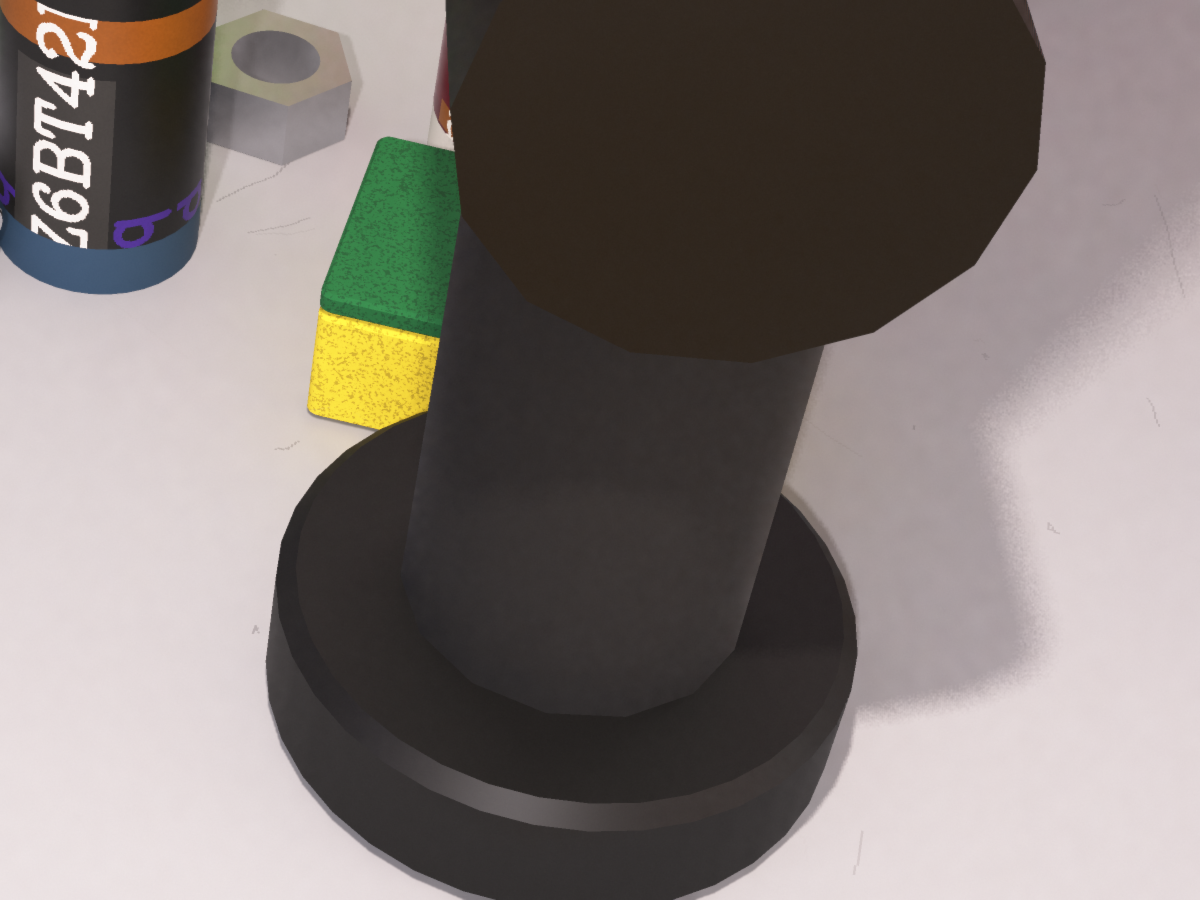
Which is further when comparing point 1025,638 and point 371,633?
point 1025,638

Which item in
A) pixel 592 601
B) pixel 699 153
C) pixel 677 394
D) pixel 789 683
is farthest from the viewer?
pixel 789 683

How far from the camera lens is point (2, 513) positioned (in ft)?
2.068

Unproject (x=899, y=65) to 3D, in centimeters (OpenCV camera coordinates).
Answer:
(4.8, -6.2, 43.7)

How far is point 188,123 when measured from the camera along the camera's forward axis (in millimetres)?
669

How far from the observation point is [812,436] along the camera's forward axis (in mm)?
696

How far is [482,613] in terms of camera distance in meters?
0.556

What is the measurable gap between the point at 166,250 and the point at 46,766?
16.3cm

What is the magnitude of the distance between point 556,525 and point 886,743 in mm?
130

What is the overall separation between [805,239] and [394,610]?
16.0cm

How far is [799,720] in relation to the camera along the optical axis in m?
0.577

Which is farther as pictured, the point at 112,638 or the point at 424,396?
the point at 424,396

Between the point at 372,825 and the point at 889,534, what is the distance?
0.556ft

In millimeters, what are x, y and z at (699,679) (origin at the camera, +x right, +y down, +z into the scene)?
(21, 49, 576)

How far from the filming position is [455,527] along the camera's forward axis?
55.1 cm

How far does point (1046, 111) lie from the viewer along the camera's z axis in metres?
0.820

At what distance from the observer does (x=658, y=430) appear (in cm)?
51.2

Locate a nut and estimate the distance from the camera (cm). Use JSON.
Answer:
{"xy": [277, 87], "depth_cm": 73.2}
